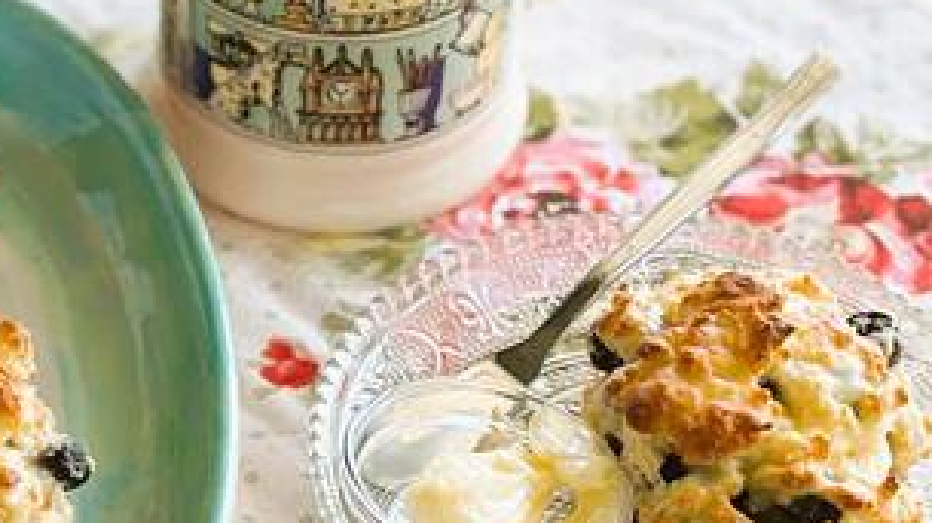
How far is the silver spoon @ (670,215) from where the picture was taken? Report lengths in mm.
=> 694
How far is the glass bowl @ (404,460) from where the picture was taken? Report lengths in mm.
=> 650
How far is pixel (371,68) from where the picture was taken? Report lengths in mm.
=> 688
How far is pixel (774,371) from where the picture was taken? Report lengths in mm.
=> 632
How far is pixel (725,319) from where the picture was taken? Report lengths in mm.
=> 638
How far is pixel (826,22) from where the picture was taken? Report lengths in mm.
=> 782
